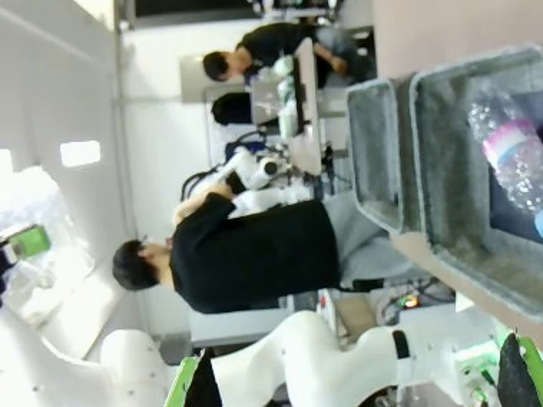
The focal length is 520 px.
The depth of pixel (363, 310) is 2.628 m.
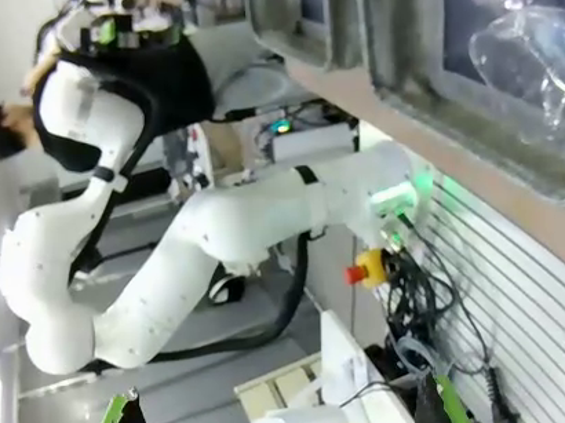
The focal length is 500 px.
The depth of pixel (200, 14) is 2.117 m.
